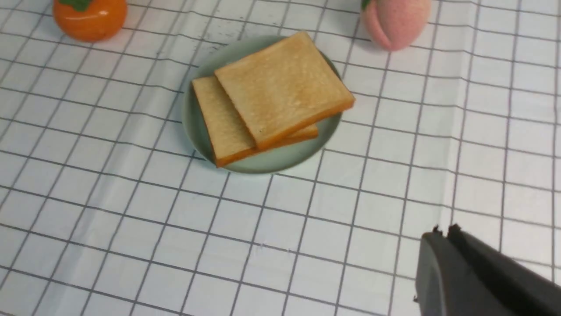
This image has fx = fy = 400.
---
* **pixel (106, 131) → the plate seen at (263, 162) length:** 19.6 centimeters.
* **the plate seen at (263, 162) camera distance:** 43.5 centimeters.
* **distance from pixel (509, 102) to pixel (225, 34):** 34.7 centimeters.
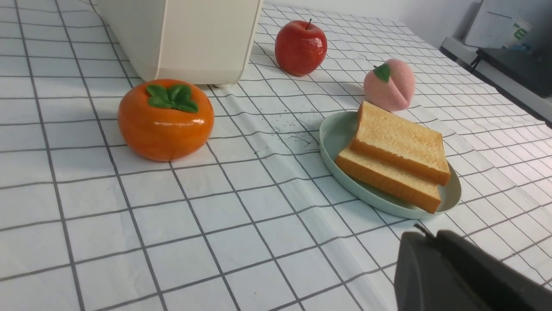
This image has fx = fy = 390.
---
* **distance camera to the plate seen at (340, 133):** 51.1 centimeters.
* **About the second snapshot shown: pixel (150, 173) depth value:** 35.0 centimeters.
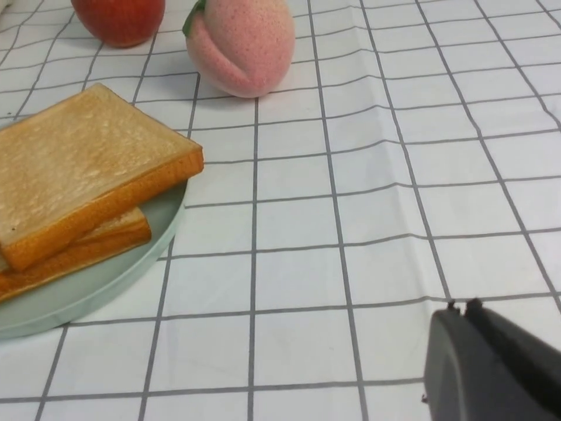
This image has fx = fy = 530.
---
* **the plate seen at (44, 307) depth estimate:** 26.7 centimeters.
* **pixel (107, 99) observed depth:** 34.1 centimeters.
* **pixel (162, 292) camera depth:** 27.3 centimeters.
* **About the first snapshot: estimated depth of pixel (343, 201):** 41.3 centimeters.
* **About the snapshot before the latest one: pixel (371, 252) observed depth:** 36.8 centimeters.
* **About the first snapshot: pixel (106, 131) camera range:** 47.4 centimeters.
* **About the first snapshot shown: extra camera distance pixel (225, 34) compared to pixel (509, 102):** 7.4 centimeters.
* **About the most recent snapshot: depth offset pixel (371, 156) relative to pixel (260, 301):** 6.9 centimeters.
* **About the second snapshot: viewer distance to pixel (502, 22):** 129.2 centimeters.
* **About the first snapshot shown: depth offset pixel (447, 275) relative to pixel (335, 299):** -28.7 centimeters.
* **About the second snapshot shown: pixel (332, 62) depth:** 71.2 centimeters.
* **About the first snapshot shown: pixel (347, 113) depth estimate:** 45.4 centimeters.
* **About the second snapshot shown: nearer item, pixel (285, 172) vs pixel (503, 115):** Pixel (285, 172).
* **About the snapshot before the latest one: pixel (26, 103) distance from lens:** 36.7 centimeters.
